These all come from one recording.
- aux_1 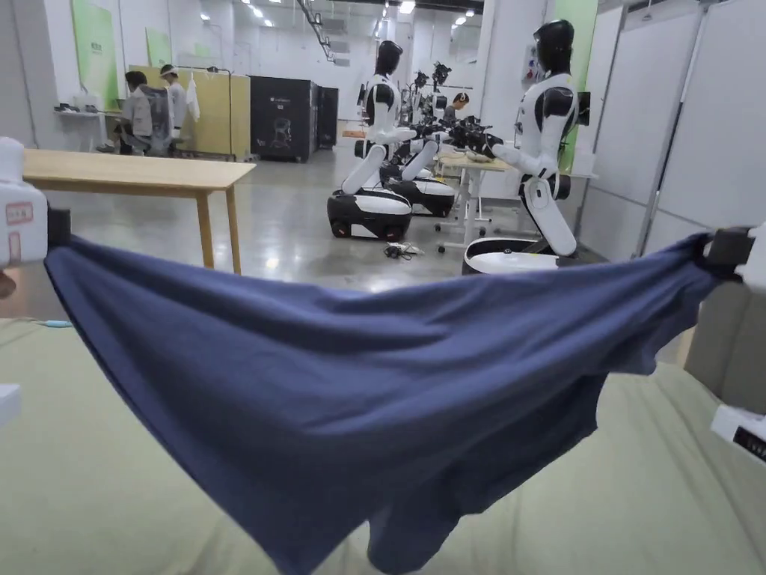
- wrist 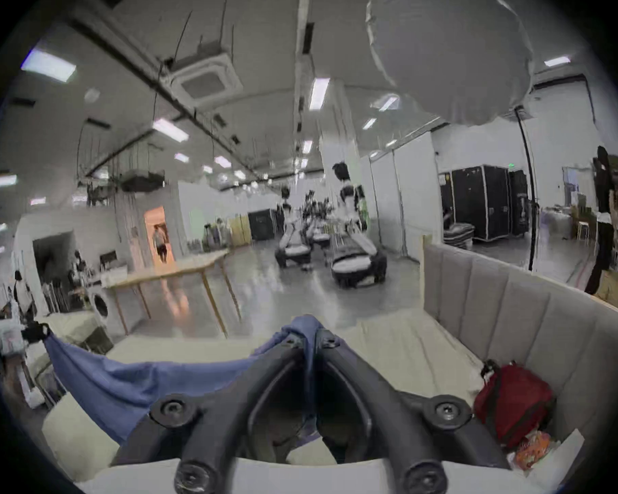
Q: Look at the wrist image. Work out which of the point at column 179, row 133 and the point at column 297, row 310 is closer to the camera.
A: the point at column 297, row 310
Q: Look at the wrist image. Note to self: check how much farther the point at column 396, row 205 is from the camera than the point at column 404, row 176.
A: 0.44 metres
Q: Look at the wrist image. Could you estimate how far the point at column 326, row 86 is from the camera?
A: 2.92 metres
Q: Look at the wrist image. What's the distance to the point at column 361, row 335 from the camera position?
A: 0.80 metres
